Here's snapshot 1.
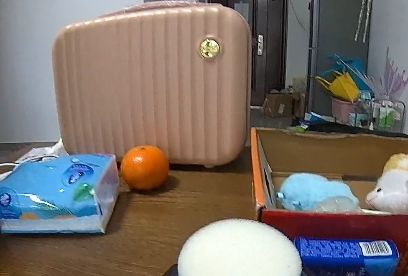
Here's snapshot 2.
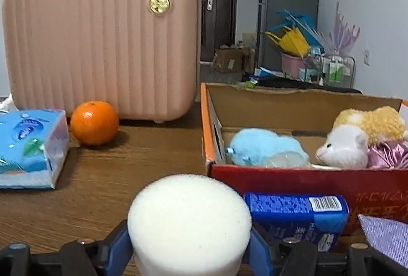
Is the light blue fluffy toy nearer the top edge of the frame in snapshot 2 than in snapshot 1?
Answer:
yes
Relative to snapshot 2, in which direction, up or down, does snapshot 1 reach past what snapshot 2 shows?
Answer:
up
